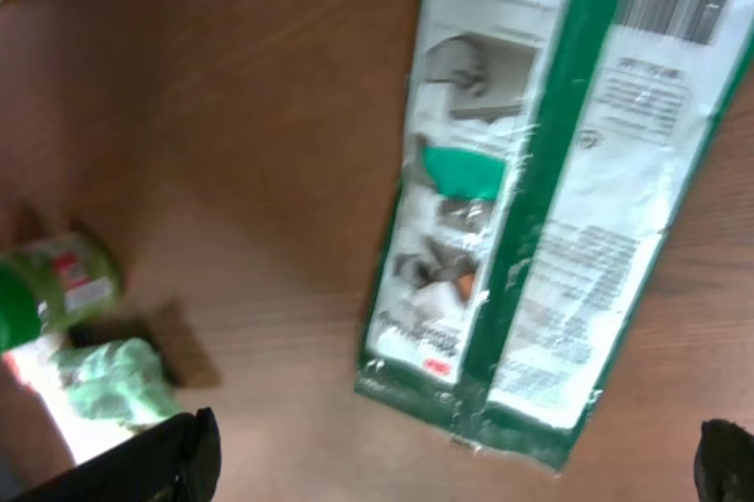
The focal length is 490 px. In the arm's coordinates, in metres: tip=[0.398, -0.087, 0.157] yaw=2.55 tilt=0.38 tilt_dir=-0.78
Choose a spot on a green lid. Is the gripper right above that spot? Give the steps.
Green lid: at (6, 321)
Where the gripper would land: (567, 230)
Gap right in the picture ≈ -0.344 m
Gap up in the picture ≈ -0.080 m
Picture right, in the arm's axes = (cos(yaw), sin(yaw)) = (cos(2.55), sin(2.55)) = (-0.830, 0.558)
Picture up, in the arm's axes = (-sin(yaw), cos(yaw)) = (-0.558, -0.830)
Move = gap right × picture right + gap up × picture up = -0.344 × (-0.830, 0.558) + (-0.080) × (-0.558, -0.830) = (0.330, -0.126) m
Target = tip + move = (0.398, -0.087) + (0.330, -0.126) = (0.728, -0.213) m
Length of the move = √(0.330² + (-0.126)²) = 0.353 m
Lined up (within 0.02 m)? 0.353 ≥ 0.02, so no
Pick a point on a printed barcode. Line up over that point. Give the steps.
Printed barcode: at (666, 23)
Where the gripper would land: (567, 230)
Gap right in the picture ≈ 0.032 m
Gap up in the picture ≈ 0.091 m
Picture right, in the arm's axes = (cos(yaw), sin(yaw)) = (cos(2.55), sin(2.55)) = (-0.830, 0.558)
Picture up, in the arm's axes = (-sin(yaw), cos(yaw)) = (-0.558, -0.830)
Move = gap right × picture right + gap up × picture up = 0.032 × (-0.830, 0.558) + 0.091 × (-0.558, -0.830) = (-0.077, -0.058) m
Target = tip + move = (0.398, -0.087) + (-0.077, -0.058) = (0.321, -0.145) m
Length of the move = √((-0.077)² + (-0.058)²) = 0.096 m
Lined up before the move (within 0.02 m)? 0.096 ≥ 0.02, so no
